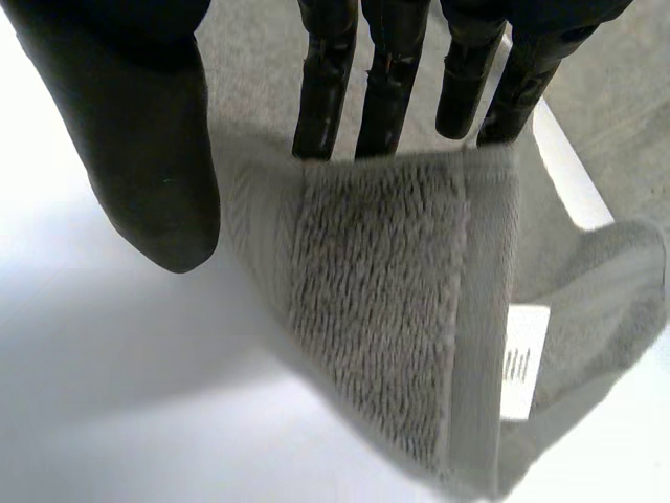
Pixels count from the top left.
Checking: how far is the spot at (597, 89) from my camera right now?
A. 61.0 centimetres
B. 30.1 centimetres
C. 21.1 centimetres
D. 42.8 centimetres
-> A.
What is the depth value of the spot at (51, 412)?
A. 20.3 centimetres
B. 66.1 centimetres
C. 36.7 centimetres
D. 11.3 centimetres
-> D.
Tell me the depth offset from the spot at (177, 337) to the spot at (578, 105).
A. 12.9 centimetres
B. 25.2 centimetres
C. 49.3 centimetres
D. 6.6 centimetres
-> C.
the camera and the spot at (213, 436) less than 7 centimetres apart?
A. No
B. Yes
-> A.
